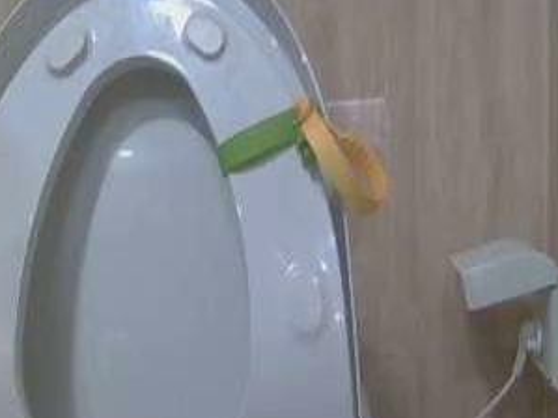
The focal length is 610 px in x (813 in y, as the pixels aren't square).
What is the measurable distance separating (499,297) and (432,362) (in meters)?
0.131

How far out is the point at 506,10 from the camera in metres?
0.797

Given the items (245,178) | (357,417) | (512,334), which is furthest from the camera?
(512,334)

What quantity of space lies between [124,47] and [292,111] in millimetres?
170

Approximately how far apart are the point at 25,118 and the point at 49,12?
0.094 m

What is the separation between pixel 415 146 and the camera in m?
0.805

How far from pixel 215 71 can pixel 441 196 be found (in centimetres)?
37.3

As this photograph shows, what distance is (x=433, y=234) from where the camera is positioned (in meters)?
0.799

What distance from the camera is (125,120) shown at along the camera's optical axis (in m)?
0.584

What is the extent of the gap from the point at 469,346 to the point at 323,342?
40.0 cm

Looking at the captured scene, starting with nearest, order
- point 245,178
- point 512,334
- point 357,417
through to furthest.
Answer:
point 357,417 < point 245,178 < point 512,334

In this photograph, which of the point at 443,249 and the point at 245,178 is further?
the point at 443,249

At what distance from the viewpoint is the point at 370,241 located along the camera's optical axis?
2.655 ft

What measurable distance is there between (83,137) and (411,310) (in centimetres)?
45.2

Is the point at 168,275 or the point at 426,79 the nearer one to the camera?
the point at 168,275

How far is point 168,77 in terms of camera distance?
590mm

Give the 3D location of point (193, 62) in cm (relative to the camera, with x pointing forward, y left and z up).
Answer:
(56.5, 7.7, 9.8)

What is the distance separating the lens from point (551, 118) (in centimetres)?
78.8

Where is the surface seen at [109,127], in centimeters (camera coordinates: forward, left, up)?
(58.0, 15.7, 5.5)

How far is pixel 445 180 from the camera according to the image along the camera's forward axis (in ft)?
2.622

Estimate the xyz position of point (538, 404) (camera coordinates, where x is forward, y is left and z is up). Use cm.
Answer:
(79.9, -35.9, -20.2)

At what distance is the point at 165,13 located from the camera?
22.99 inches

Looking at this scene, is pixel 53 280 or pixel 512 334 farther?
pixel 512 334
